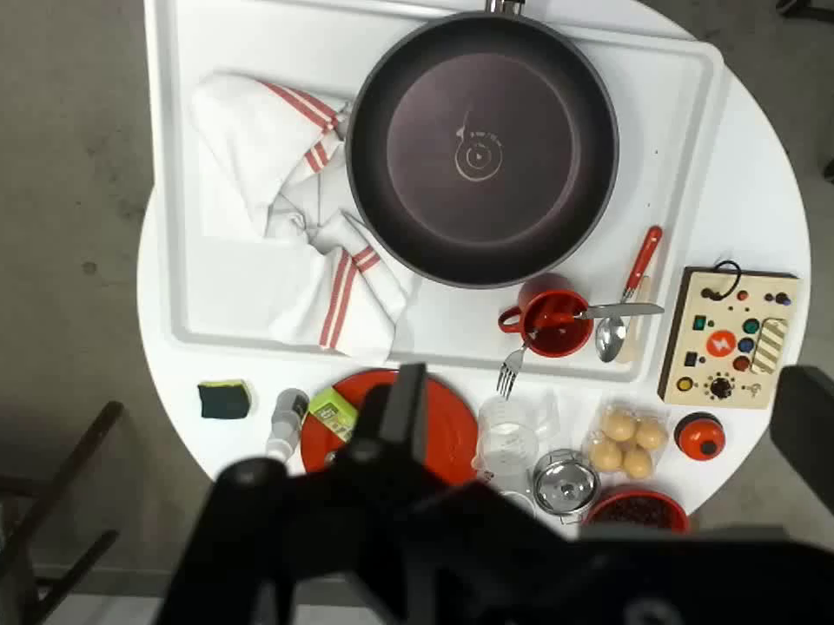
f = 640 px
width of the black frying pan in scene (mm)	304
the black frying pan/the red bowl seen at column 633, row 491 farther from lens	red bowl
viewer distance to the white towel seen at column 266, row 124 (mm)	713
